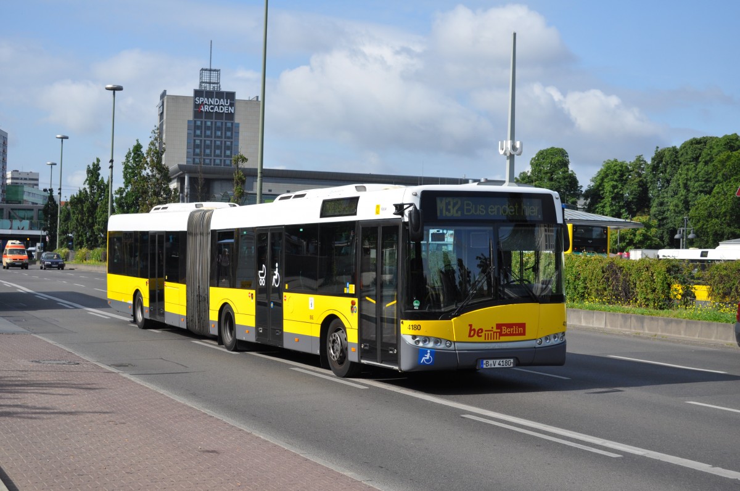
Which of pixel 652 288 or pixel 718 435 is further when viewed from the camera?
pixel 652 288

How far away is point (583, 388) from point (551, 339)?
2.99ft

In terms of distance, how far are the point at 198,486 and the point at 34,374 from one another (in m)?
7.08

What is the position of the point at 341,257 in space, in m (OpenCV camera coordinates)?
(-0.42, 0.18, 13.55)

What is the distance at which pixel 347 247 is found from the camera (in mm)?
13422

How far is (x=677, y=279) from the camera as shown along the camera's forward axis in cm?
2394

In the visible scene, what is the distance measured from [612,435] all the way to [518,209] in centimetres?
419

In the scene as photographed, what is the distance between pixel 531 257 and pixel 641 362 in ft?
17.1

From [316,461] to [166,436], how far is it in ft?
5.66

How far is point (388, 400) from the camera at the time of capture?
37.8 feet

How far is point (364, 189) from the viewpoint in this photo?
1382cm

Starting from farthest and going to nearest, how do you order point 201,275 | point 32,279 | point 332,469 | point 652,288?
1. point 32,279
2. point 652,288
3. point 201,275
4. point 332,469

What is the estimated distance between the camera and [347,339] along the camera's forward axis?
13258 mm

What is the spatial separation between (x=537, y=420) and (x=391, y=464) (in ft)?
9.03

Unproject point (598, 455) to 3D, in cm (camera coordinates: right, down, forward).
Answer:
(209, 192, 823)

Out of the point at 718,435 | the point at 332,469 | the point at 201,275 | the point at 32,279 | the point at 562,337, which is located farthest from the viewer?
the point at 32,279

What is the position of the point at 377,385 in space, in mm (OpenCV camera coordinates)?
(110, 1998, 12797)

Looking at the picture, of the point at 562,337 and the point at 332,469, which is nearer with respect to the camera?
the point at 332,469

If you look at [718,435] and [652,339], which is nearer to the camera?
[718,435]

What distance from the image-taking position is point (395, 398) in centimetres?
1165

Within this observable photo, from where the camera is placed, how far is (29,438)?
846cm

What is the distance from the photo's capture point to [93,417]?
9.55 m

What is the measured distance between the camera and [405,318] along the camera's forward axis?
466 inches
